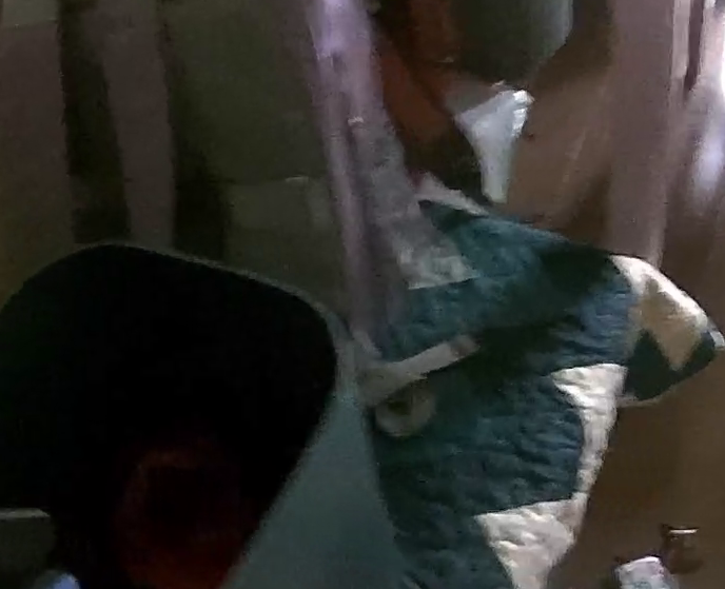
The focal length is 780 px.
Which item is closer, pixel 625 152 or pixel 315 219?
pixel 315 219

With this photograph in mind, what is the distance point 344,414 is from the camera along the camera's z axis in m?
0.350

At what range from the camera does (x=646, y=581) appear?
2.716 ft

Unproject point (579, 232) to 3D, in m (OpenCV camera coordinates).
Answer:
(0.339, -0.103, 1.208)

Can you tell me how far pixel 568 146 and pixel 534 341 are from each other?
0.755 meters

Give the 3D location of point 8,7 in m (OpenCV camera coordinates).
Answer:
(-0.236, -0.209, 0.488)

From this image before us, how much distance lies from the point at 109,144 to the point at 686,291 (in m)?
0.896

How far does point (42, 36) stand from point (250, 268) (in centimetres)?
22.5

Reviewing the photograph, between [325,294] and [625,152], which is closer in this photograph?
[325,294]

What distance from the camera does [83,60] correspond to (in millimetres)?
503

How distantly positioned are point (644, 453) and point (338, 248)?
0.611 metres

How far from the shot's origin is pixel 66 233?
570 millimetres

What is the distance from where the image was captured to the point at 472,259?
742 mm

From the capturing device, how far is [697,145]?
1313 millimetres

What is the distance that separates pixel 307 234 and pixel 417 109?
0.215 m

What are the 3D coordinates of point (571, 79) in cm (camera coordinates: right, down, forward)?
(40.9, -41.9, 145.7)

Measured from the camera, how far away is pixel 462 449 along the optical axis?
0.620 m

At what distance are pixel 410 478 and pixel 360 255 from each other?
0.178 m

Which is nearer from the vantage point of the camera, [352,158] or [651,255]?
[352,158]

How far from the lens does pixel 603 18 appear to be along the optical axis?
156.0 centimetres

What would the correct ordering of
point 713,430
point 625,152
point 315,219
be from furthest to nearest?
point 713,430 → point 625,152 → point 315,219

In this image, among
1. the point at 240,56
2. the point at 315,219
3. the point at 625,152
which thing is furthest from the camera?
the point at 625,152

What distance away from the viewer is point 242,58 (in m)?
0.483
